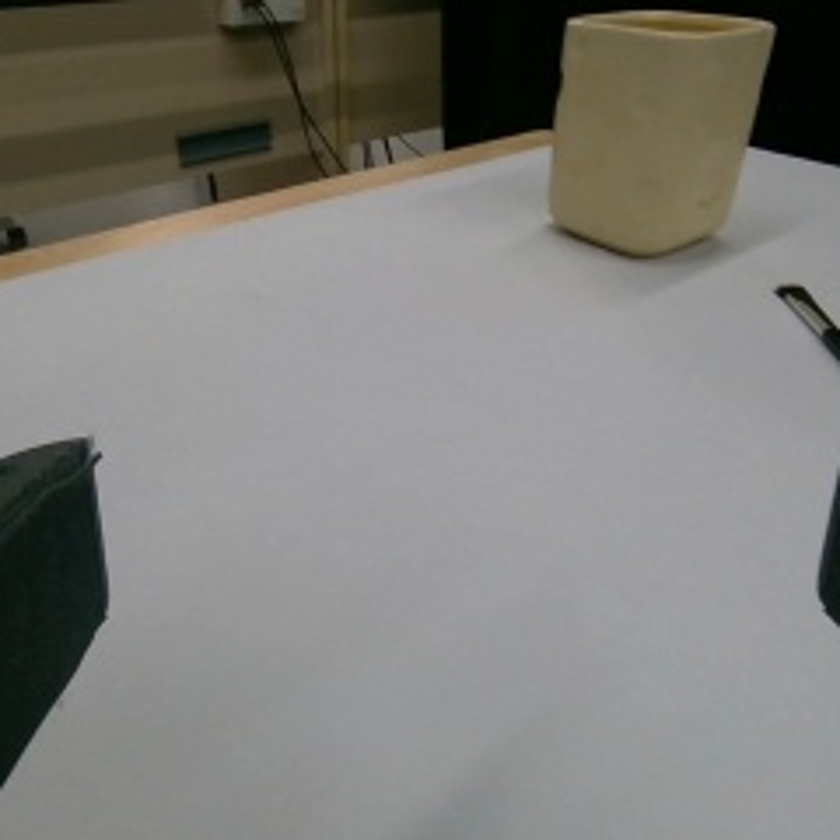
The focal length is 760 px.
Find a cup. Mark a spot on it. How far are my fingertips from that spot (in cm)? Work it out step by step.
Where the fingertips would meet: pixel (451, 464), depth ~ 11.2 cm
Cup: pixel (663, 68), depth ~ 34.7 cm
Forward = object depth - fingertip depth = 34.7 - 11.2 = 23.5 cm
Right of the fingertips ~ 12.0 cm
Down from the fingertips ~ -16.8 cm
Distance = sqrt(forward**2 + right**2 + down**2) = sqrt(23.5**2 + 12.0**2 + (-16.8)**2) = 31.3 cm
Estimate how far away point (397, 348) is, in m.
0.325
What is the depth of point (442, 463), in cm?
25.7
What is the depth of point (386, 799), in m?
0.159
